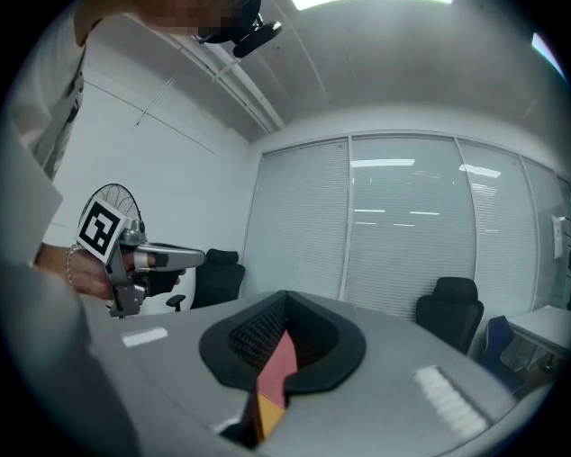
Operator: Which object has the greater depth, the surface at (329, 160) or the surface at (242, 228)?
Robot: surface at (242, 228)
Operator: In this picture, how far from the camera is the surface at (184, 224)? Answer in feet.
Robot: 3.8
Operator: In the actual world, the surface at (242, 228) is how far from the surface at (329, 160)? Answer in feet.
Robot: 3.9
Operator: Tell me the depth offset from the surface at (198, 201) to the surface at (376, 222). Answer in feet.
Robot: -1.1
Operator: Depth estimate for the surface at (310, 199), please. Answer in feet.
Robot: 4.1
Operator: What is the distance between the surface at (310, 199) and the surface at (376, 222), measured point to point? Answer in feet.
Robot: 2.0
